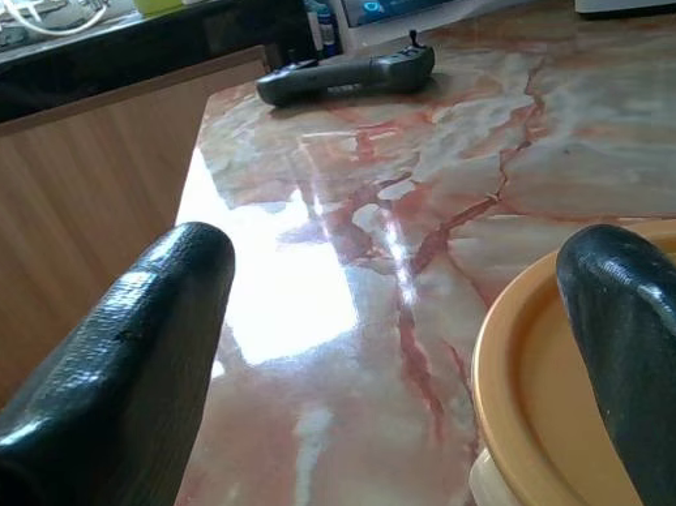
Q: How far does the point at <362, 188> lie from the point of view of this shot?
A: 38.7 cm
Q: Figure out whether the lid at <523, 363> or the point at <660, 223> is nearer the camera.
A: the lid at <523, 363>
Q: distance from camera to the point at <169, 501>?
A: 7.5 cm
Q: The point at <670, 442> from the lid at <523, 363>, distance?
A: 7.9 cm
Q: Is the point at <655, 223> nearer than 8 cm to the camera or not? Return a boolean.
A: false
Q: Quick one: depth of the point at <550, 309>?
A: 15.9 cm
